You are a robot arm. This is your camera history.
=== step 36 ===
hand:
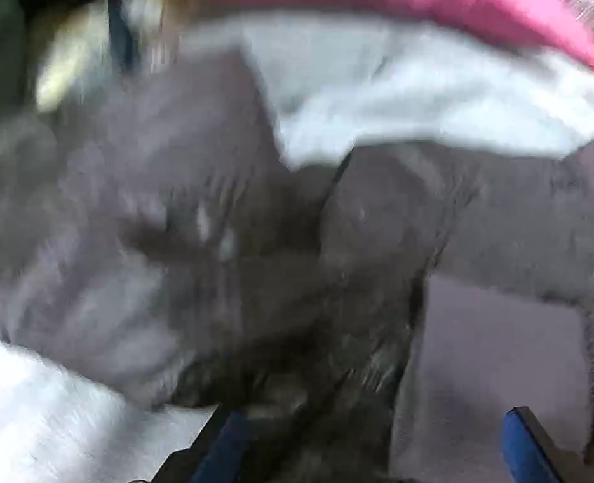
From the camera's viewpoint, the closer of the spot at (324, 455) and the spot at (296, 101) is the spot at (324, 455).
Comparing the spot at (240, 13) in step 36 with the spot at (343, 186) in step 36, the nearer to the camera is the spot at (343, 186) in step 36.
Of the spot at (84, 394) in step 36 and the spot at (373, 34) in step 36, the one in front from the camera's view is the spot at (84, 394) in step 36.
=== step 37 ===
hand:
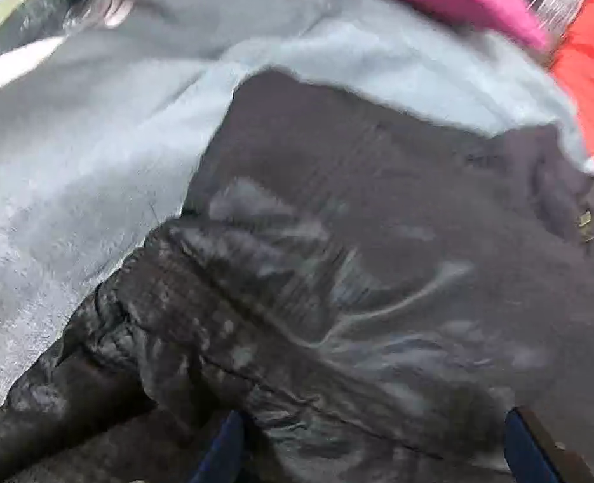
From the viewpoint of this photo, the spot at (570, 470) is 2.3 inches away.
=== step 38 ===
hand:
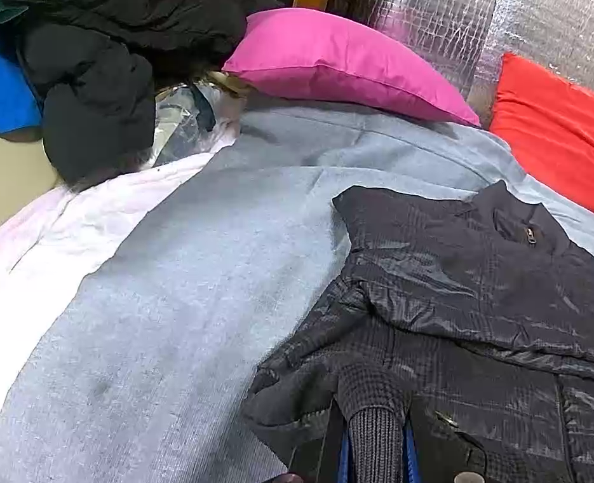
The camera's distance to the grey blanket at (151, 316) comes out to 12.2 inches.
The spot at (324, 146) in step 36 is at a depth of 10.4 inches.
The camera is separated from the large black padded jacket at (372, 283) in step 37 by 5.1 inches.
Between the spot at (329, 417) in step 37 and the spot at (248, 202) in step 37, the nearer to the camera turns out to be the spot at (329, 417) in step 37.
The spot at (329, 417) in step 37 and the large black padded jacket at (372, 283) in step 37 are 1.9 inches apart.
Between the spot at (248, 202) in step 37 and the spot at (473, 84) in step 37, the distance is 10.4 inches.
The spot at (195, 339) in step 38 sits 11.5 inches from the camera.
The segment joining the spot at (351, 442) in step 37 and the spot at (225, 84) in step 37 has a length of 9.9 inches.
